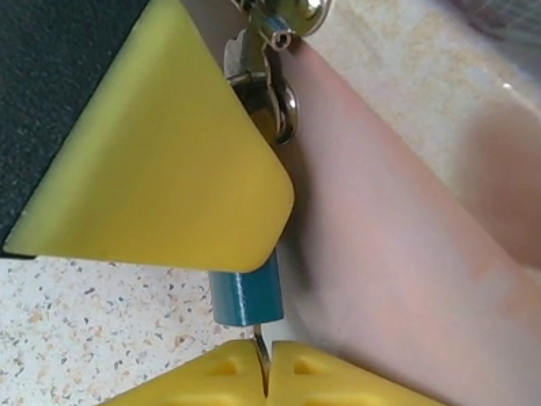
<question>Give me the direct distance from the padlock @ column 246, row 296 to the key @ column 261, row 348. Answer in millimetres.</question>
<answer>Approx. 12 mm.</answer>
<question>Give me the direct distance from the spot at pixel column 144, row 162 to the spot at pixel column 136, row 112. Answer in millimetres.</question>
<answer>Approx. 6 mm.</answer>
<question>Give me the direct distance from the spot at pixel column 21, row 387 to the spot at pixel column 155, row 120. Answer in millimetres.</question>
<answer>Approx. 183 mm.</answer>
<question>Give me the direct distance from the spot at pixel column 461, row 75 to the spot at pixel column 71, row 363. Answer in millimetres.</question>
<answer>Approx. 193 mm.</answer>
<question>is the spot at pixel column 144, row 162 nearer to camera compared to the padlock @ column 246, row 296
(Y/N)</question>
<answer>Y.</answer>
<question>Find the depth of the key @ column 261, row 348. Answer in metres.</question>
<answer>Approx. 0.089 m.</answer>
